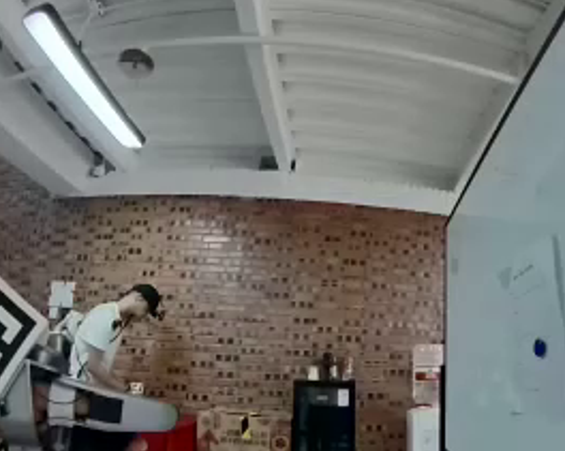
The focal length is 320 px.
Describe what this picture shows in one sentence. A person in a white top and dark cap looks down beside robotic equipment in a room with a brick wall, a white ceiling and a whiteboard on the right.
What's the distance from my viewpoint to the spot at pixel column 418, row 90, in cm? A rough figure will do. 183
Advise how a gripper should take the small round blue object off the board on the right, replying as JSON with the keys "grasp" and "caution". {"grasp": "Pinch it gently by its edges and pull it straight away from the board.", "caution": "It may be holding up the paper, so be ready for the sheet to fall."}
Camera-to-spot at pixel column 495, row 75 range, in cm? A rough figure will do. 135
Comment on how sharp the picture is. The picture is rather soft and low in resolution, so fine details are blurred.
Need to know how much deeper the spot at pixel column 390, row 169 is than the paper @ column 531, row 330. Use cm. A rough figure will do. 215
